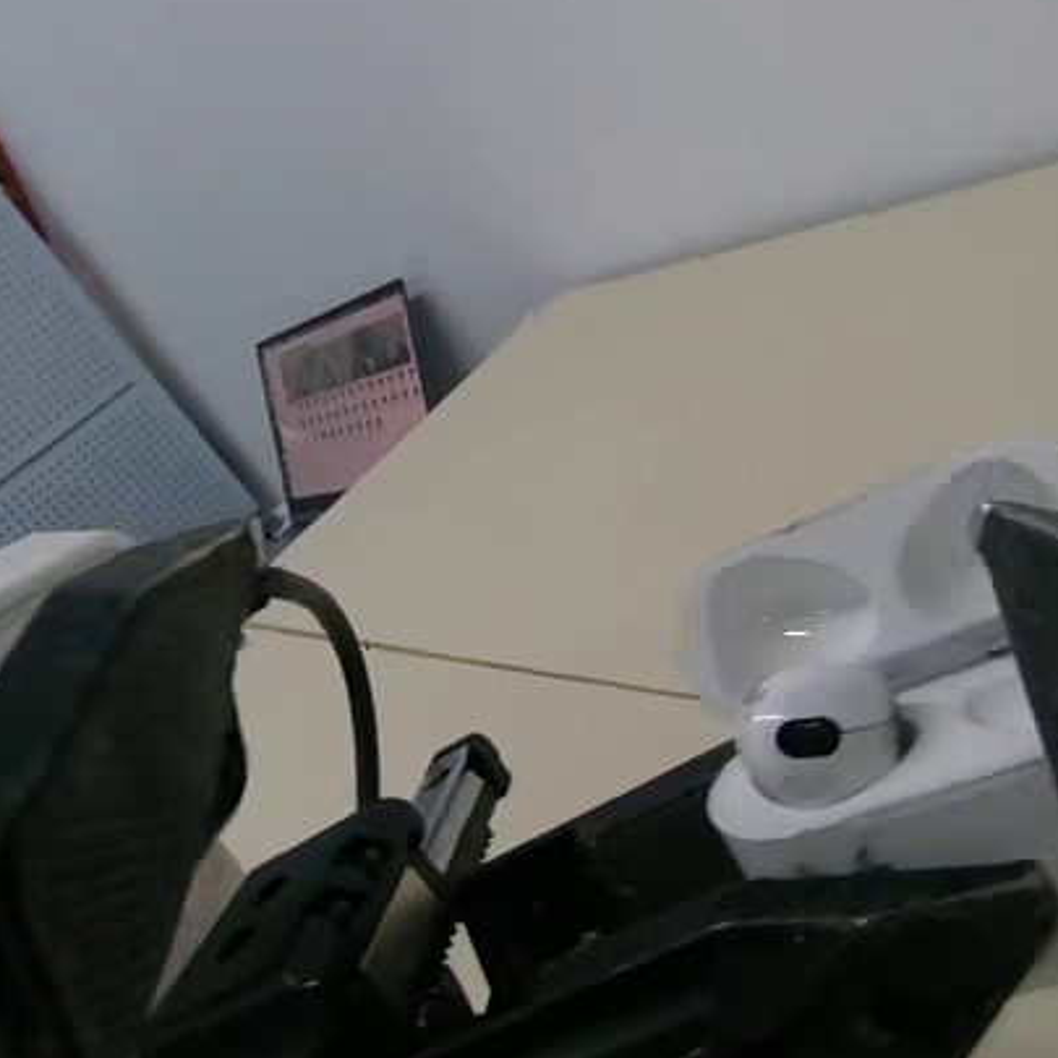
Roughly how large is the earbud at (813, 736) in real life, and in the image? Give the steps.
Physical span ≈ 1.7 cm
Opposite edges: (741, 755), (896, 716)
Apparent span = √((896 − 741)² + (755 − 716)²) = 160 px
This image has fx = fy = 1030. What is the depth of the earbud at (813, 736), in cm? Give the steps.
Distance from the camera = focal length × physical span ÷ apparent span = 1030 × 1.7 ÷ 160 = 10.9 cm
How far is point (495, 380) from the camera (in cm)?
79.1
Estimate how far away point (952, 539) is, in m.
0.116
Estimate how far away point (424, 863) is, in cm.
14.8
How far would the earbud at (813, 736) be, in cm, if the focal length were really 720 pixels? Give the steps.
Distance from the camera = focal length × physical span ÷ apparent span = 720 × 1.7 ÷ 160 = 7.7 cm
